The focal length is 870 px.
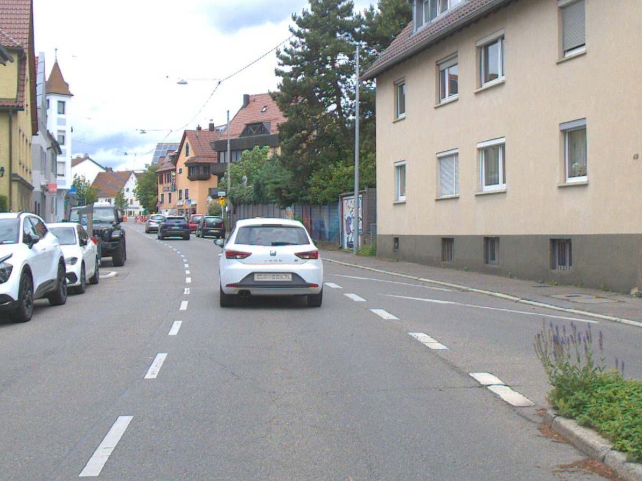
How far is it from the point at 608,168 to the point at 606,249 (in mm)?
1673

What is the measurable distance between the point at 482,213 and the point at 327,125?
53.0ft

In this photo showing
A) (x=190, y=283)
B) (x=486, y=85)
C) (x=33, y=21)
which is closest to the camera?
(x=190, y=283)

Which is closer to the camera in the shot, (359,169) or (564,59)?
(564,59)

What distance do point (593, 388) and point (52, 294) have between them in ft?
36.0

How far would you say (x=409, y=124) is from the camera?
1200 inches

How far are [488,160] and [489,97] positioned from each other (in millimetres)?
1810

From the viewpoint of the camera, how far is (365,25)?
133ft

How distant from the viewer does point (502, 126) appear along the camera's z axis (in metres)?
23.6

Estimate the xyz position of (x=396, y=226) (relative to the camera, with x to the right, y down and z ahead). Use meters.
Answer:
(2.77, -0.49, 31.85)

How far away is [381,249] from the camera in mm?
33485

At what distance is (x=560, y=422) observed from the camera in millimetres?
6197

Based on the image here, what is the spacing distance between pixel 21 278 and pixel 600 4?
13.4m

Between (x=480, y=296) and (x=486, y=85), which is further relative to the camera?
(x=486, y=85)

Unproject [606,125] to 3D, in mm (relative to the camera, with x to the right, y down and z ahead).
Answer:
(6217, -2387, 18897)

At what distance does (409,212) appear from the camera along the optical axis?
3054 cm

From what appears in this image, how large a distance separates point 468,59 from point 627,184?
868 cm

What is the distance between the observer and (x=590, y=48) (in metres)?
19.4

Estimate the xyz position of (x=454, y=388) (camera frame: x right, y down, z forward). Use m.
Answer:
(1.18, 1.25, 7.75)

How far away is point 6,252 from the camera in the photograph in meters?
12.8

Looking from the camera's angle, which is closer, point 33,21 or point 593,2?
point 593,2

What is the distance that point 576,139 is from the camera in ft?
68.3

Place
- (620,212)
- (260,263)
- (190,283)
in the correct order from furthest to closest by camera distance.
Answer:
(190,283)
(620,212)
(260,263)
